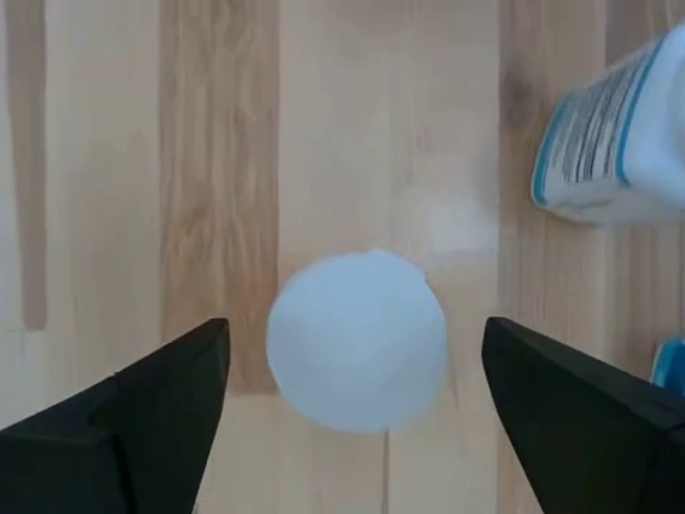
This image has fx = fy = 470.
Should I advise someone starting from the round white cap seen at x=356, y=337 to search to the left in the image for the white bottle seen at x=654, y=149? no
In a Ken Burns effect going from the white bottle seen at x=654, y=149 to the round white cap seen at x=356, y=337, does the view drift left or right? left
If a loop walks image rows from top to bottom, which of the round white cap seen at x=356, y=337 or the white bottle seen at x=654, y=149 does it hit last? the round white cap
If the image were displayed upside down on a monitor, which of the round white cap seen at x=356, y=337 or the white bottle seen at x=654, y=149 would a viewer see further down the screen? the white bottle
